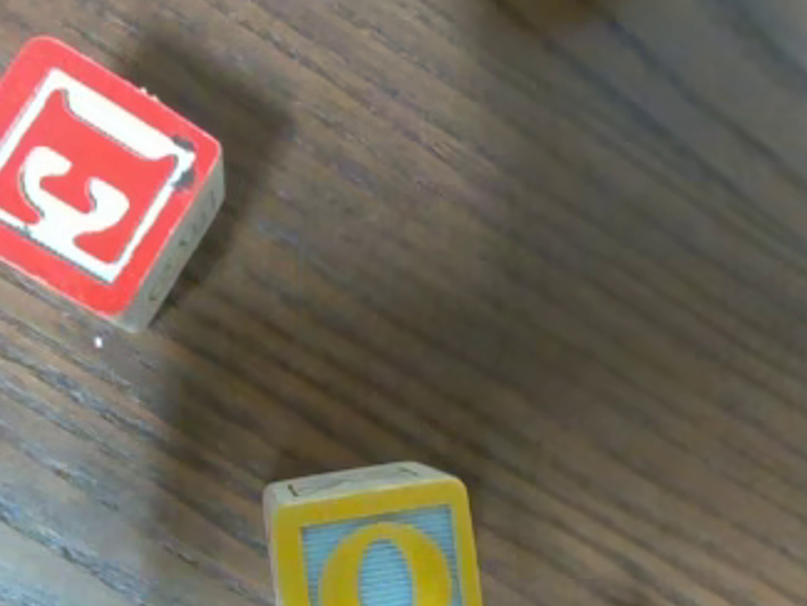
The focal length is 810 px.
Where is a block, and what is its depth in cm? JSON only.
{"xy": [75, 189], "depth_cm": 11.1}
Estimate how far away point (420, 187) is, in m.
0.151
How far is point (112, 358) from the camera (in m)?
0.140
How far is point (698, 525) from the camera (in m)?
0.160
